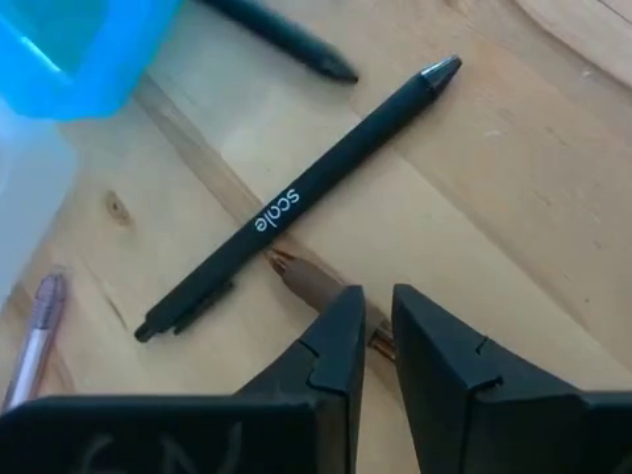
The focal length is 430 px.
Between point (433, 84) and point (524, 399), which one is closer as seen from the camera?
point (524, 399)

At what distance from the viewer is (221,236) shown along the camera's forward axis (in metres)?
0.157

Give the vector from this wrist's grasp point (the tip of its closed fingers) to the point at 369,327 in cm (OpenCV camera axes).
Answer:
(-0.1, 1.0, 2.5)

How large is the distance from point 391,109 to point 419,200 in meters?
0.029

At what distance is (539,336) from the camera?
0.115m

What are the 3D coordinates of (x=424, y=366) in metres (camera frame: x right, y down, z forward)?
(0.020, 0.024, 0.079)

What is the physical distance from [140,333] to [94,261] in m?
0.039

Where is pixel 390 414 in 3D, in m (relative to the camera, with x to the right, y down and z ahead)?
(0.023, 0.054, 0.130)

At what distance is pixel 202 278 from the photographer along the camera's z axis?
0.506ft

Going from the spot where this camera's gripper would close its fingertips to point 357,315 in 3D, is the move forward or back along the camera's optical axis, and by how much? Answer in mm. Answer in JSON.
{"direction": "back", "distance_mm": 23}

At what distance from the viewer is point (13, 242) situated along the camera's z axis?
20.0cm

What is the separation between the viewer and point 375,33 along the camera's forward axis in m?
0.138

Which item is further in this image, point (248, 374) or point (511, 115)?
point (248, 374)

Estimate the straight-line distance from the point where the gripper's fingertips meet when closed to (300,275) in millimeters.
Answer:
41

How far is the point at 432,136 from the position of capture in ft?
0.424

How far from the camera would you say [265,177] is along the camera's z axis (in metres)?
0.151

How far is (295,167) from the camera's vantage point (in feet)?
0.481

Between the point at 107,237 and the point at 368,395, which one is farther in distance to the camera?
the point at 107,237

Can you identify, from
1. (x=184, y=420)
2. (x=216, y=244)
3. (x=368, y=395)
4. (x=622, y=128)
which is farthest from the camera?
(x=216, y=244)

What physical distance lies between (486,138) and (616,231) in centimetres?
4.3

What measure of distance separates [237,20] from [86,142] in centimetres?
8.3

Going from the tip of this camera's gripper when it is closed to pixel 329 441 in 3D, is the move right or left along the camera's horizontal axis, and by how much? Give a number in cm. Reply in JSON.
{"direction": "left", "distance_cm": 1.7}

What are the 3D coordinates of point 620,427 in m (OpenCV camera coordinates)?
(0.025, 0.016, 0.033)

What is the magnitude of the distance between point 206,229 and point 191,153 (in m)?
0.030

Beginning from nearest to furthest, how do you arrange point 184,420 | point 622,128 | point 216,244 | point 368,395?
point 184,420
point 622,128
point 368,395
point 216,244

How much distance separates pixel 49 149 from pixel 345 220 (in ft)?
0.462

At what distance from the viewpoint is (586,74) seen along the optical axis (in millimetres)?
113
